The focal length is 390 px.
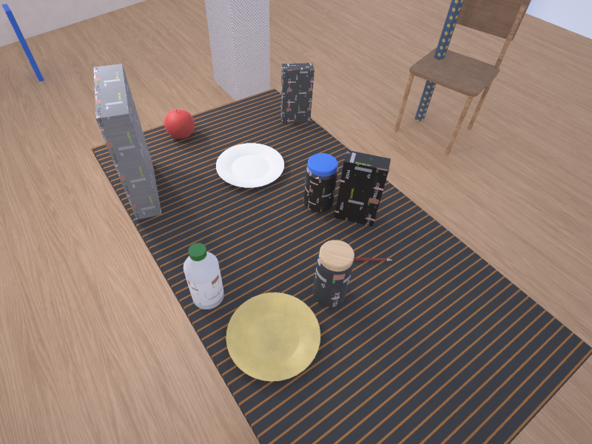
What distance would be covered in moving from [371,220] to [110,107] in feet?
1.94

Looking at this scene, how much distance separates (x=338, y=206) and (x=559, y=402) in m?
1.38

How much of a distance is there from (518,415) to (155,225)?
2.651 feet

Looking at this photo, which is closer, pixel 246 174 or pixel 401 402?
pixel 401 402

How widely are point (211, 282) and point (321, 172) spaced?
33.4cm

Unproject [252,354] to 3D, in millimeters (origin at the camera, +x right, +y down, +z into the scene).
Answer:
(-78, 239, 705)

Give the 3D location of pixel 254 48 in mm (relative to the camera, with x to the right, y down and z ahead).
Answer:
(-284, -1180, 2649)

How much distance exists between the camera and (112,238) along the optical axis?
78.78 inches

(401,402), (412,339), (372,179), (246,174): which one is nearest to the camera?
(401,402)

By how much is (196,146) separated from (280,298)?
0.55 meters

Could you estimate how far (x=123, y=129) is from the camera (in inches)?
28.95

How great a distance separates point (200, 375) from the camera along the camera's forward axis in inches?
61.60

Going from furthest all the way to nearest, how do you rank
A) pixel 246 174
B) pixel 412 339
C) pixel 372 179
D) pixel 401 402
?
pixel 246 174
pixel 372 179
pixel 412 339
pixel 401 402

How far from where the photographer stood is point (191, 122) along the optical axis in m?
1.08

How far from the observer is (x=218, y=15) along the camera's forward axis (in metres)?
2.55

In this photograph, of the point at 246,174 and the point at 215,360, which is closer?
the point at 215,360

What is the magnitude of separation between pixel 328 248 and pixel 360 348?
20.0 cm

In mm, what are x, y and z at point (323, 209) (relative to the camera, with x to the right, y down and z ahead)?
(65, -29, 935)

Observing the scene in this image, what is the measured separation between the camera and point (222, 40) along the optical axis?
8.694 ft

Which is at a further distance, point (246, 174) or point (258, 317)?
point (246, 174)

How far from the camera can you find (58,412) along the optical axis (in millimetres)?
1454

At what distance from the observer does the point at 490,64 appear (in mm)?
2451

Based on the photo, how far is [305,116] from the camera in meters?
1.18
